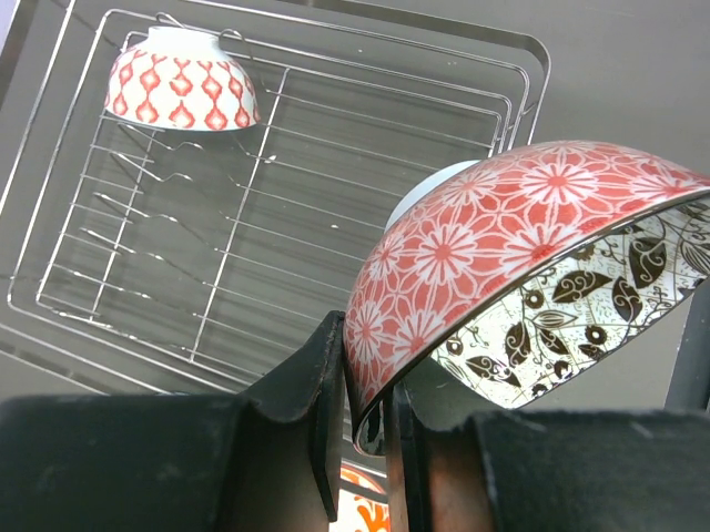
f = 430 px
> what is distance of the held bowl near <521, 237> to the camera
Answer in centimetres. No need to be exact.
around 8 cm
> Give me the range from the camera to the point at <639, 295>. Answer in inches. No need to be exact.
around 6 in
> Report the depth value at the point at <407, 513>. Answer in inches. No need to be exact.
around 3 in
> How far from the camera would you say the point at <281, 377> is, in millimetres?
around 89 mm
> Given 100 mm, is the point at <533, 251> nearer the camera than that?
yes
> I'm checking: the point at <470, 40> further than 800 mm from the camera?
no
